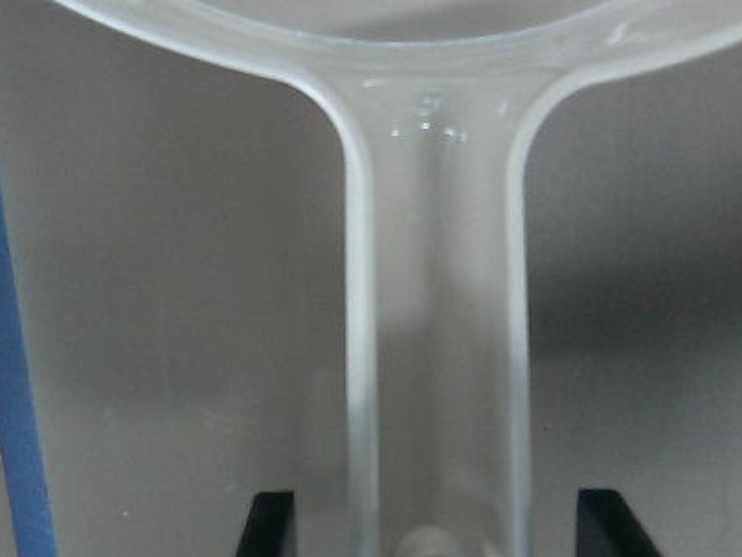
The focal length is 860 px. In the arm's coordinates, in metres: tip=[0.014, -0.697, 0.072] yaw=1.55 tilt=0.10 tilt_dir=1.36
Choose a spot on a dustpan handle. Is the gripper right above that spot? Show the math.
Dustpan handle: pixel (436, 342)
Where the gripper would land: (437, 526)
Gap right in the image ≈ 0.002 m
Gap up in the image ≈ 0.032 m
Image right, in the arm's axes = (cos(yaw), sin(yaw)) = (cos(1.55), sin(1.55)) = (0.021, 1.000)
Image up, in the arm's axes = (-sin(yaw), cos(yaw)) = (-1.000, 0.021)
Move = gap right × image right + gap up × image up = 0.002 × (0.021, 1.000) + 0.032 × (-1.000, 0.021) = (-0.032, 0.003) m
New position = tip + move = (0.014, -0.697) + (-0.032, 0.003) = (-0.018, -0.694) m
Length of the move = √((-0.032)² + 0.003²) = 0.032 m
Lined up (within 0.02 m)? 0.032 ≥ 0.02, so no
